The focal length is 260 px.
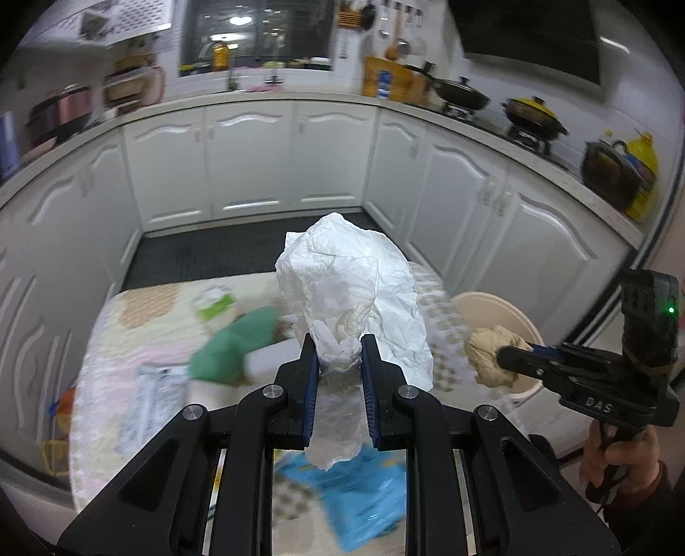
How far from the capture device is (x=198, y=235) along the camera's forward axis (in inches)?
52.50

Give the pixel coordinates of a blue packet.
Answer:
(364, 491)

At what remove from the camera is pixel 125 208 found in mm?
970

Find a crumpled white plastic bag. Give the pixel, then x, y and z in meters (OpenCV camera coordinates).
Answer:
(355, 291), at (0.007, 0.005, 0.120)

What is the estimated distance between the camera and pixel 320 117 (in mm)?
1190

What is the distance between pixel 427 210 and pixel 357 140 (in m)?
0.621

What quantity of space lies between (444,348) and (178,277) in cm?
116.8

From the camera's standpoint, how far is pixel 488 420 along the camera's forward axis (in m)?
0.061

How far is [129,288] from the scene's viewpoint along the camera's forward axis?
3.177 feet

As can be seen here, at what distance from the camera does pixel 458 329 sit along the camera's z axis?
1.195 ft

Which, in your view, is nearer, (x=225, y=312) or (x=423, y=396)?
(x=423, y=396)

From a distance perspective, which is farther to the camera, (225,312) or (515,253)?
(515,253)

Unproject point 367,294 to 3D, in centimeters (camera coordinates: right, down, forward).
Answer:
(1.3, 0.7, 12.1)

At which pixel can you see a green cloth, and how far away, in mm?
(235, 347), 260 mm

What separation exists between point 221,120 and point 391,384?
4.500 feet

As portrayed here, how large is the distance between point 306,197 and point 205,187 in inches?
23.45

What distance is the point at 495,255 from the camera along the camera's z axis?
774 mm

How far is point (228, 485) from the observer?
0.042 m

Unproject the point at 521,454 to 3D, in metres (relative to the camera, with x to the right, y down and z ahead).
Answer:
(0.049, 0.047, 0.046)
